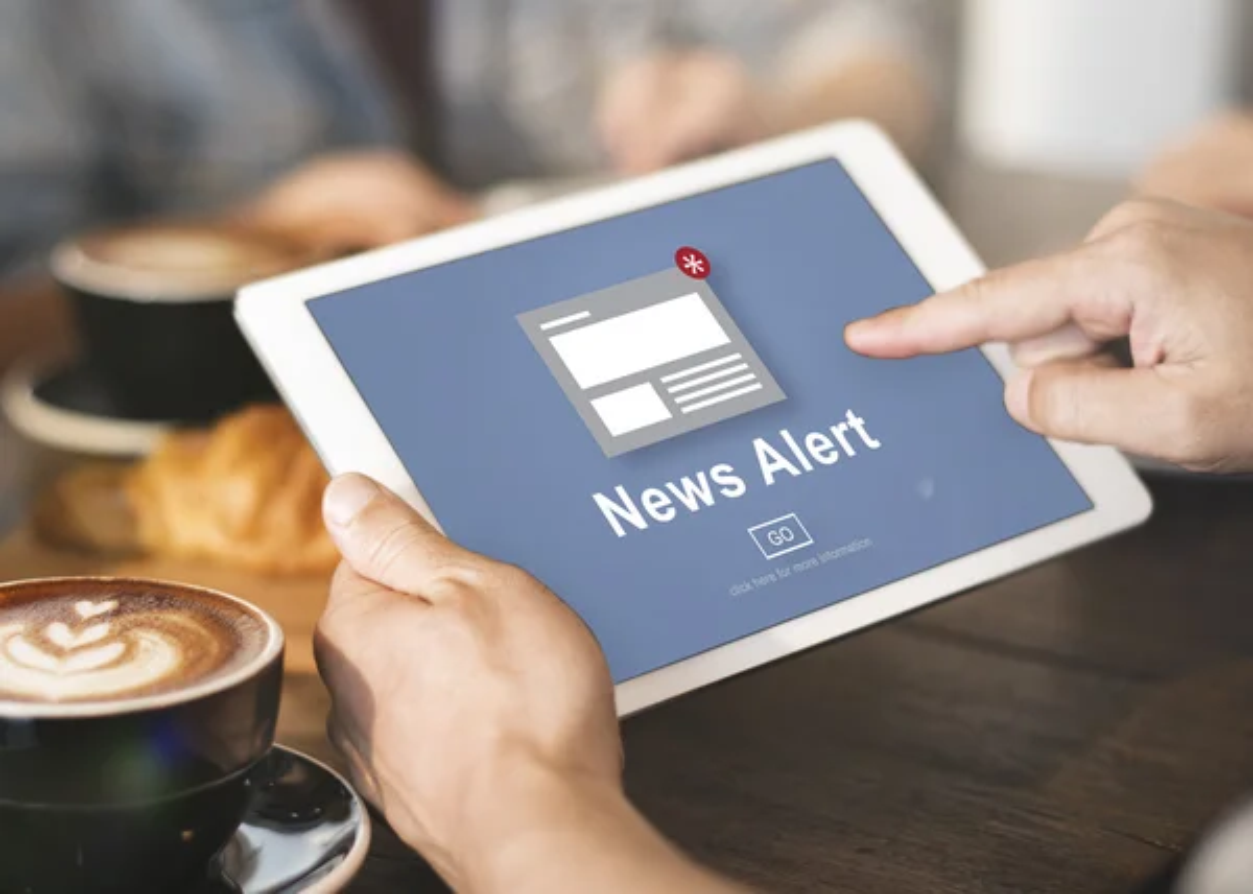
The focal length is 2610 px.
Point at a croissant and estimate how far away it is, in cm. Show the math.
Pixel: (237, 496)
Edges: (126, 483), (318, 506)
Apparent size = sqrt((318 - 126)^2 + (506 - 483)^2) = 193 px
Real size ≈ 7.4 cm
Distance = focal length * real size / apparent size = 2610 * 7.4 / 193 = 100.1 cm
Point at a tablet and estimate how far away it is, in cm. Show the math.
Pixel: (690, 406)
Edges: (245, 331), (1141, 487)
Apparent size = sqrt((1141 - 245)^2 + (487 - 331)^2) = 909 px
Real size ≈ 29.3 cm
Distance = focal length * real size / apparent size = 2610 * 29.3 / 909 = 84.1 cm
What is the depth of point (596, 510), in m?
0.814
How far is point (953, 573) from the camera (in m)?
0.845
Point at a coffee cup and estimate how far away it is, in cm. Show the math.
Pixel: (170, 314)
Edges: (74, 239), (274, 397)
Apparent size = sqrt((274 - 74)^2 + (397 - 239)^2) = 255 px
Real size ≈ 10.5 cm
Distance = focal length * real size / apparent size = 2610 * 10.5 / 255 = 107.5 cm
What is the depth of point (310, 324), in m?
0.828
